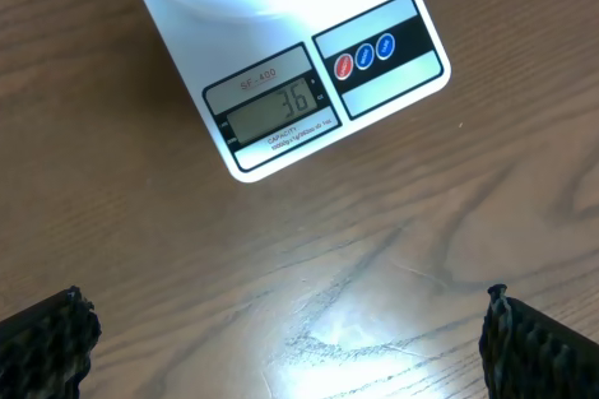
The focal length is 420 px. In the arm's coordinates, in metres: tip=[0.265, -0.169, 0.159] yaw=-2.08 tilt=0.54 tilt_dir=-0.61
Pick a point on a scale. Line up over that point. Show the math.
Scale: at (296, 26)
Spot straight below the gripper: (273, 248)
Error right in the image ~ 0.011 m
Error up in the image ~ 0.133 m
Image right, in the arm's axes = (cos(yaw), sin(yaw)) = (cos(-2.08), sin(-2.08)) = (-0.487, -0.873)
Image up, in the arm's axes = (-sin(yaw), cos(yaw)) = (0.873, -0.487)
Move = error right * image right + error up * image up = 0.011 * (-0.487, -0.873) + 0.133 * (0.873, -0.487) = (0.111, -0.074) m
Goal = tip + move = (0.265, -0.169) + (0.111, -0.074) = (0.376, -0.243) m
Distance to move = sqrt(0.111**2 + (-0.074)**2) = 0.133 m
Lined up before moving (within 0.02 m)? 0.133 >= 0.02, so no
